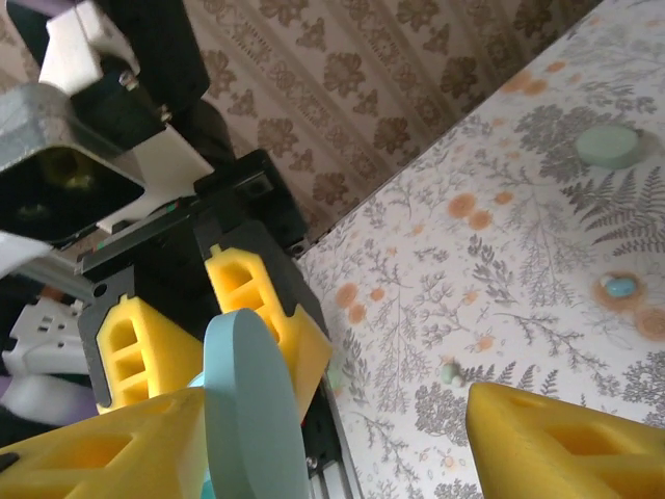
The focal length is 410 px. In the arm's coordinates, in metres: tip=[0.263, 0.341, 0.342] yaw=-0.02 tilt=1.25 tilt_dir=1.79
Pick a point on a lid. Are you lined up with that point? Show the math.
Lid: pixel (244, 416)
Where the gripper would land if it went straight down: below the image
Gap right in the image ≈ -0.016 m
Gap up in the image ≈ -0.003 m
Image right, in the arm's axes = (cos(yaw), sin(yaw)) = (cos(-0.02), sin(-0.02)) = (1.000, -0.020)
Image up, in the arm's axes = (-sin(yaw), cos(yaw)) = (0.020, 1.000)
Move = gap right × image right + gap up × image up = -0.016 × (1.000, -0.020) + (-0.003) × (0.020, 1.000) = (-0.016, -0.003) m
Goal = tip + move = (0.263, 0.341) + (-0.016, -0.003) = (0.247, 0.338) m
Length of the move = √((-0.016)² + (-0.003)²) = 0.016 m
Lined up (within 0.02 m)? 0.016 < 0.02, so yes
